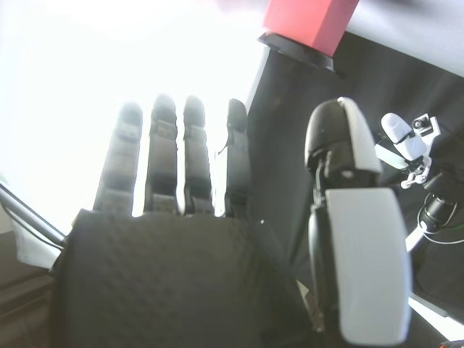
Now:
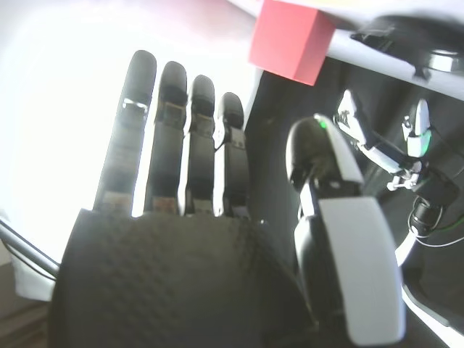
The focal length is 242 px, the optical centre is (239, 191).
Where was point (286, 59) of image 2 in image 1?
[306, 23]
